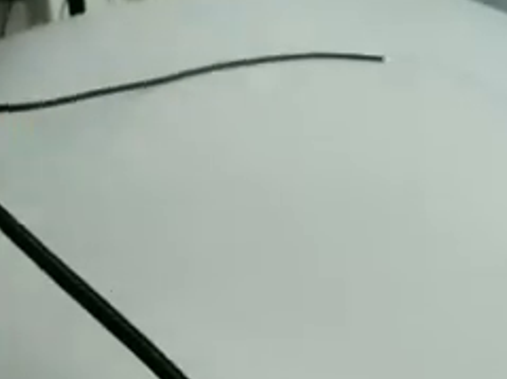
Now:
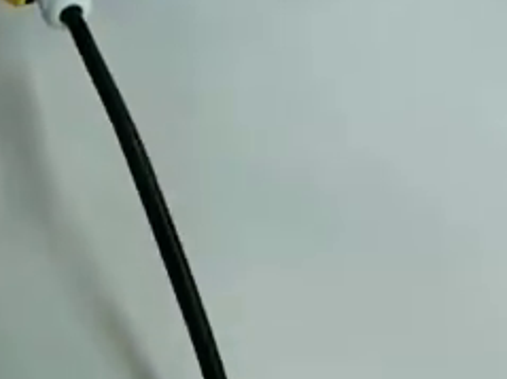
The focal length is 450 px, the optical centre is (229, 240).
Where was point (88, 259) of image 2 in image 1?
[12, 327]
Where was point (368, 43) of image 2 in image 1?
[220, 92]
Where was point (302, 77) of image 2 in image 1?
[163, 138]
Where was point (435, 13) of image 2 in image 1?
[284, 45]
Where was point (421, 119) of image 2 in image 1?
[273, 144]
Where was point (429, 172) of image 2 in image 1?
[284, 186]
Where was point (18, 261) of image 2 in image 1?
out of view
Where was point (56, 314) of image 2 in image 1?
out of view
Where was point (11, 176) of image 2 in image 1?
out of view
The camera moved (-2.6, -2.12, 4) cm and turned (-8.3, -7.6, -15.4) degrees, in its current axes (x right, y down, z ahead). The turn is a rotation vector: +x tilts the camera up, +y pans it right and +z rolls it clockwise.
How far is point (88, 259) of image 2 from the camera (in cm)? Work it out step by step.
Match in image 1: (12, 327)
Lens distortion: too large to triangulate
Estimated depth: about 18.0 cm
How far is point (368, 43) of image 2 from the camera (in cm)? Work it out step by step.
Match in image 1: (220, 92)
Lens distortion: too large to triangulate
Estimated depth: about 32.2 cm
